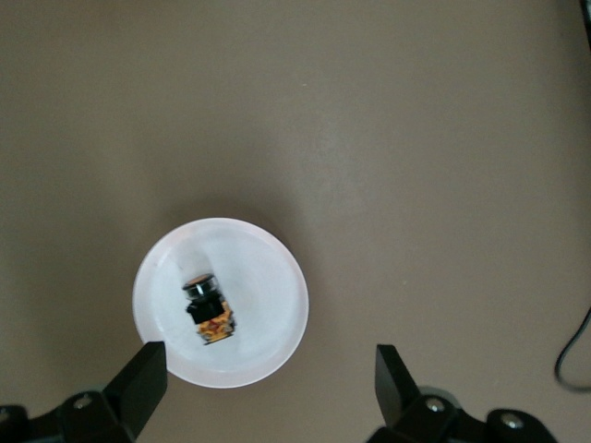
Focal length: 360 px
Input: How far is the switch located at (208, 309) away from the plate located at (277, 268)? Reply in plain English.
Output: From the switch located at (208, 309) to the plate located at (277, 268) it is 8.2 cm.
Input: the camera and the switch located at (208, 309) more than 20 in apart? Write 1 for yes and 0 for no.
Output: 0
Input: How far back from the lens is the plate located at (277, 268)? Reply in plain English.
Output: The z-distance from the camera to the plate located at (277, 268) is 38.0 cm.
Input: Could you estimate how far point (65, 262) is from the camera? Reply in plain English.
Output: Point (65, 262) has a depth from the camera of 38.5 cm.
